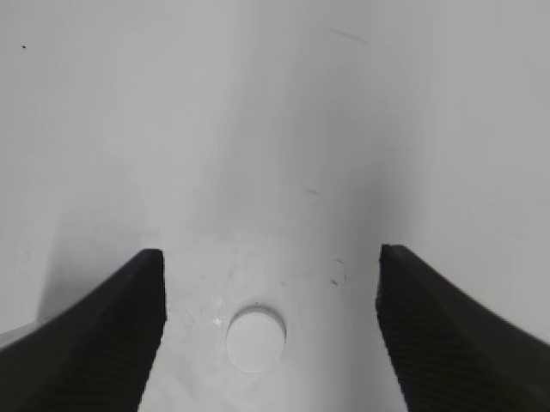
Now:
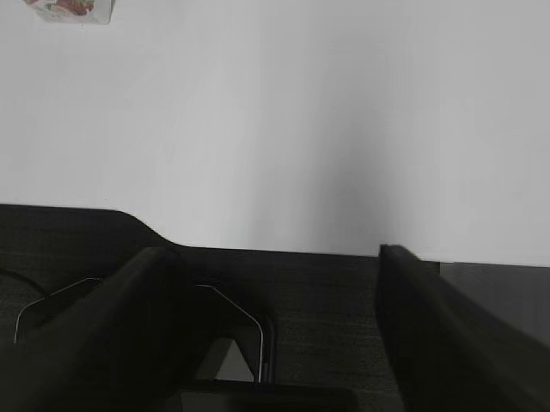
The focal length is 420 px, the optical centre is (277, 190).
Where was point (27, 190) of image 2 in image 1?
out of view
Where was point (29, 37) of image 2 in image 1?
out of view
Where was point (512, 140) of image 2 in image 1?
out of view
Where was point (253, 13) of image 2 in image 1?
[265, 390]
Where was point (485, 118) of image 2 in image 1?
out of view
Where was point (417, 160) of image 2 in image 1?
out of view
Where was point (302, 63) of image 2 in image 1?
out of view
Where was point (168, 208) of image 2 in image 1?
out of view
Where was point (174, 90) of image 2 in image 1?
out of view
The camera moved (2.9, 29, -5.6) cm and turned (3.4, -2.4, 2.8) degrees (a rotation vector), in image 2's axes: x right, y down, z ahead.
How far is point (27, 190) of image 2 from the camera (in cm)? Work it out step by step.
Match in image 1: out of view, so can't triangulate
Depth by eye: about 32.0 cm
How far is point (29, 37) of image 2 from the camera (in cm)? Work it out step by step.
Match in image 1: out of view, so can't triangulate
Depth by eye: about 33.9 cm
